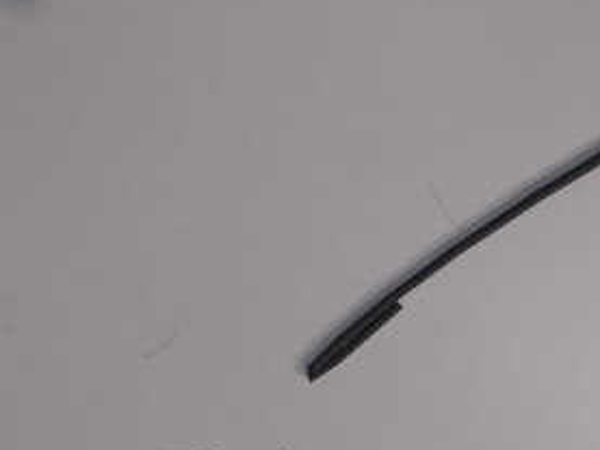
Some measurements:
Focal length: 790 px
Operator: How much distance separates the camera from pixel x=455, y=182?
Robot: ~24 cm
Operator: What's the camera depth reading for pixel x=20, y=260?
Robot: ~25 cm
Operator: Depth reading at pixel x=72, y=366?
Robot: ~26 cm
Operator: the camera and pixel x=566, y=444 more than 60 cm apart? (Y/N)
Robot: N
Operator: Give me the depth of pixel x=291, y=107.
Robot: ~23 cm
Operator: Checking: how far is pixel x=384, y=176 from my camera right now?
Robot: ~24 cm
Operator: How far from pixel x=384, y=176 is pixel x=20, y=260?
Robot: ~12 cm
